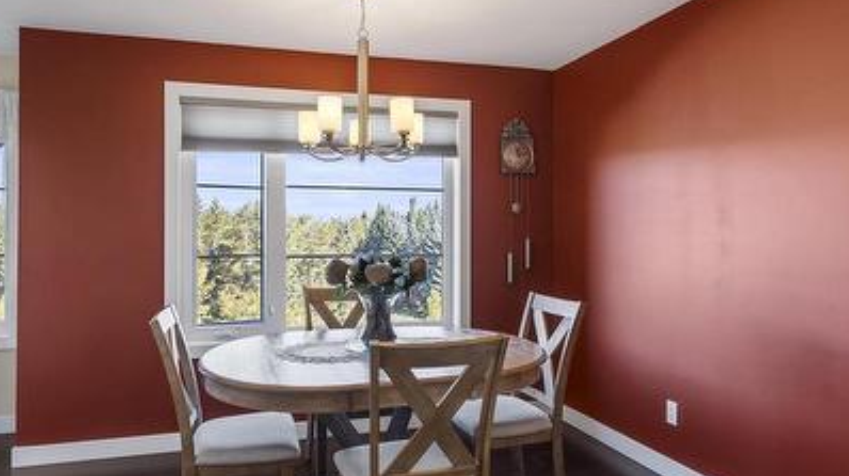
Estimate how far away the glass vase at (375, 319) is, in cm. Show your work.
Endpoints: (372, 286), (379, 340)
Actual size ≈ 24.2 cm
Apparent size = √((379 − 372)² + (340 − 286)²) = 54 px
Focal length ≈ 630 px
Distance = focal length × actual size / apparent size = 630 × 24.2 / 54 = 282.3 cm
